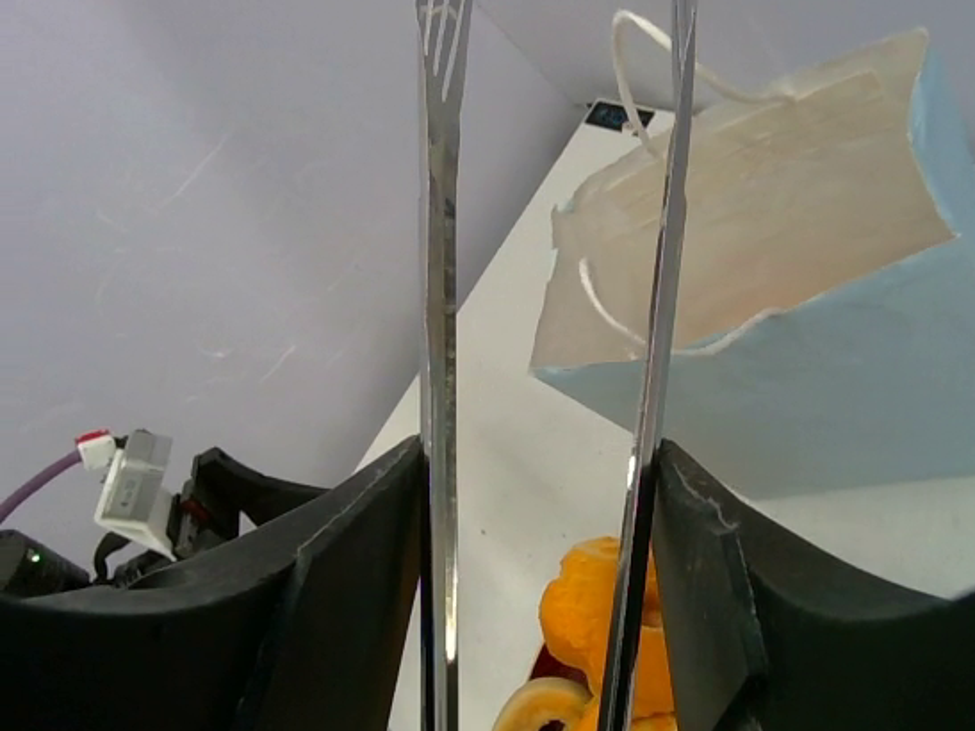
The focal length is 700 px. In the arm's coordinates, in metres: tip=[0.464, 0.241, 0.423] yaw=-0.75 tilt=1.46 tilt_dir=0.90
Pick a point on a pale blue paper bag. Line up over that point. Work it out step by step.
Pale blue paper bag: at (852, 352)
Going straight down, the gripper lands at: (950, 677)
Error right in the picture ≈ 0.031 m, ignoring height (the point only appears left of the landing spot because of the viewpoint)
Error up in the picture ≈ 0.107 m
Picture right, in the arm's axes = (cos(yaw), sin(yaw)) = (cos(-0.75), sin(-0.75)) = (0.732, -0.682)
Picture up, in the arm's axes = (-sin(yaw), cos(yaw)) = (0.682, 0.732)
Move = error right × picture right + error up × picture up = 0.031 × (0.732, -0.682) + 0.107 × (0.682, 0.732) = (0.096, 0.057) m
Goal = tip + move = (0.464, 0.241) + (0.096, 0.057) = (0.560, 0.298) m
Distance to move = √(0.096² + 0.057²) = 0.112 m
Already lined up (within 0.02 m)? 0.112 ≥ 0.02, so no
